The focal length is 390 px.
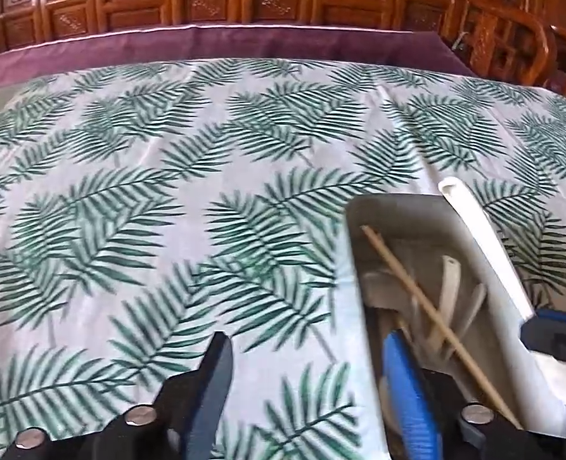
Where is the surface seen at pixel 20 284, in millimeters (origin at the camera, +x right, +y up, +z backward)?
(-226, -44, -277)

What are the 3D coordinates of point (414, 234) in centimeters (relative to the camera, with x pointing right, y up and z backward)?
(11.0, -0.4, -31.4)

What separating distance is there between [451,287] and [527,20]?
0.787 m

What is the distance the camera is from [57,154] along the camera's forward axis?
15.76 inches

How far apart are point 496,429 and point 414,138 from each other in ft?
1.380

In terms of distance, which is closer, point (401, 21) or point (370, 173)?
point (370, 173)

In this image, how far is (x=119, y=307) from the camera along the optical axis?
27.0 cm

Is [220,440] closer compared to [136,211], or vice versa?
[220,440]

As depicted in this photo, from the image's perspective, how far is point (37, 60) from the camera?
921 millimetres

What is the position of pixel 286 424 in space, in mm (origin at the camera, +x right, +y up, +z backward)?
(1, -119, -219)

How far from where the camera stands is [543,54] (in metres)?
0.640

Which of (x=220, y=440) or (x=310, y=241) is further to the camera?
(x=310, y=241)

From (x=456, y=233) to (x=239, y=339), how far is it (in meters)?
0.198

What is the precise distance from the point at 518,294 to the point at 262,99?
0.410 m

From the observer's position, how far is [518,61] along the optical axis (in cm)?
75.4

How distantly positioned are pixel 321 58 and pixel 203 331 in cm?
80.6

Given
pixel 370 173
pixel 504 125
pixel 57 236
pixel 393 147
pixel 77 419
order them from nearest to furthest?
pixel 77 419 < pixel 57 236 < pixel 370 173 < pixel 393 147 < pixel 504 125

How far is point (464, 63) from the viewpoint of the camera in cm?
97.5

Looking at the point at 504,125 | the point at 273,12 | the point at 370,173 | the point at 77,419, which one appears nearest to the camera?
the point at 77,419

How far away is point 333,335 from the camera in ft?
0.867

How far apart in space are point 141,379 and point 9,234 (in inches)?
8.39

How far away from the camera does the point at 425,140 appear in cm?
44.8

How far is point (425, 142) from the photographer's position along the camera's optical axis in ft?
1.461
